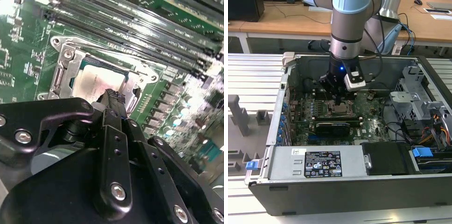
**Depth check: which is nearer the camera, pixel (121, 136) or the cover near (67, 70)? Tell me briefly.**
Pixel (121, 136) is the nearer one.

**Depth check: which is nearer the camera, pixel (197, 18) or pixel (30, 63)? Tell me briefly.**
Pixel (197, 18) is the nearer one.

**Depth check: which is nearer the camera, pixel (207, 21) or pixel (66, 45)? Tell me briefly.**
Pixel (207, 21) is the nearer one.

